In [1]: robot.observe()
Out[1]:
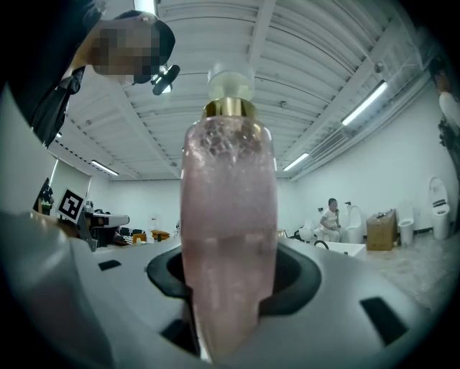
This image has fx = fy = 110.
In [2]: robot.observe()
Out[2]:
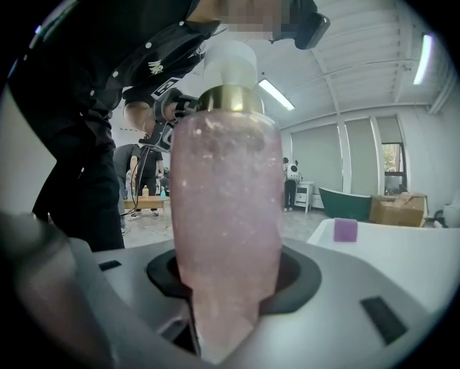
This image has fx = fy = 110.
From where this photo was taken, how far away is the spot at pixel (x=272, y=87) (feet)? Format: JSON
{"value_ft": 5.1}

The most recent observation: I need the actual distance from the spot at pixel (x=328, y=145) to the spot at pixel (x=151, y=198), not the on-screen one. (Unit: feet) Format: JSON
{"value_ft": 14.6}

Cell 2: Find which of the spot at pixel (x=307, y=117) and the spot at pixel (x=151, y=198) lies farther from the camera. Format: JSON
{"value": "spot at pixel (x=307, y=117)"}

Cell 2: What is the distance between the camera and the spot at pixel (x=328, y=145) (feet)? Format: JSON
{"value_ft": 8.0}

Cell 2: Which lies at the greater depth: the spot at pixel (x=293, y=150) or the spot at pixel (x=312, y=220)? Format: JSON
{"value": "spot at pixel (x=293, y=150)"}

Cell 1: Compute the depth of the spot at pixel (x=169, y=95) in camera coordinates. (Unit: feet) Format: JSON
{"value_ft": 4.2}

